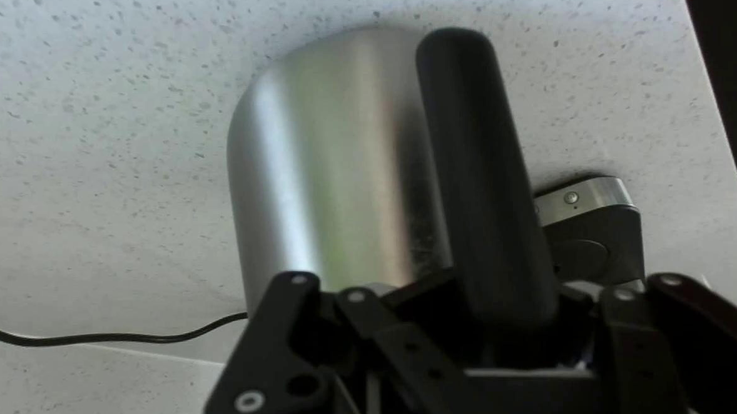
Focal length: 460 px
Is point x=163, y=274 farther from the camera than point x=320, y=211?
Yes

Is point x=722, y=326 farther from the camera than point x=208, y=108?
No

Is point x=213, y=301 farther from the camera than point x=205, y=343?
No

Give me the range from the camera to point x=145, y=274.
41.0cm

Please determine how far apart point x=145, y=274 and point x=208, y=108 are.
22.0cm

